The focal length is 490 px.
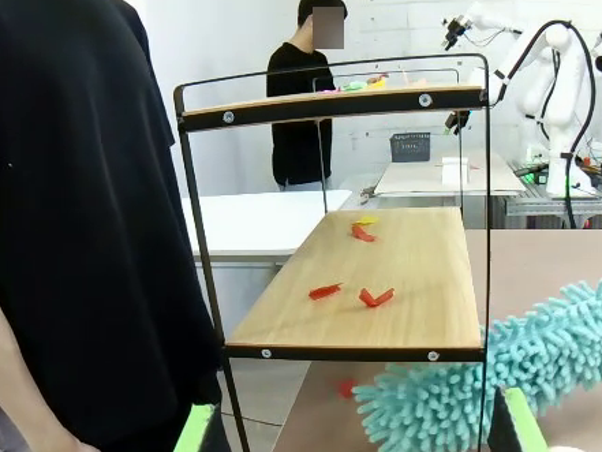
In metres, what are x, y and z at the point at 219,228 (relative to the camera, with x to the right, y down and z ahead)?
(-0.232, 0.005, 1.382)

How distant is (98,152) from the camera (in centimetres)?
50.6

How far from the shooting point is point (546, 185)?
1874 mm

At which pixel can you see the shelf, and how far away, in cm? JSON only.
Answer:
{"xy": [415, 254], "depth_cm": 51.9}

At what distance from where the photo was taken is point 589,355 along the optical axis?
0.369 meters

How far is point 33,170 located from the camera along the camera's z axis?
44.4cm

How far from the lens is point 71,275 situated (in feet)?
1.575

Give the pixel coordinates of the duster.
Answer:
[497,369]

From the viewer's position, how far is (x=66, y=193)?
472 millimetres

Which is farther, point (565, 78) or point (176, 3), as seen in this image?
point (176, 3)

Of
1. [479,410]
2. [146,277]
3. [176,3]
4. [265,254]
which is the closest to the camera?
[479,410]

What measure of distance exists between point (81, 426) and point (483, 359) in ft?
1.447

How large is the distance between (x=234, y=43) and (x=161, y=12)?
2.761 feet

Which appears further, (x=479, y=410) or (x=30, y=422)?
(x=30, y=422)

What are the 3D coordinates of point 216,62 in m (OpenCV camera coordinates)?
(-0.449, -0.867, 2.489)

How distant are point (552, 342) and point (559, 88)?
1680 mm

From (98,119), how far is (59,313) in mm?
219

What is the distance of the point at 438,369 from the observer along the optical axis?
387mm

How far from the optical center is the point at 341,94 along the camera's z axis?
306 mm
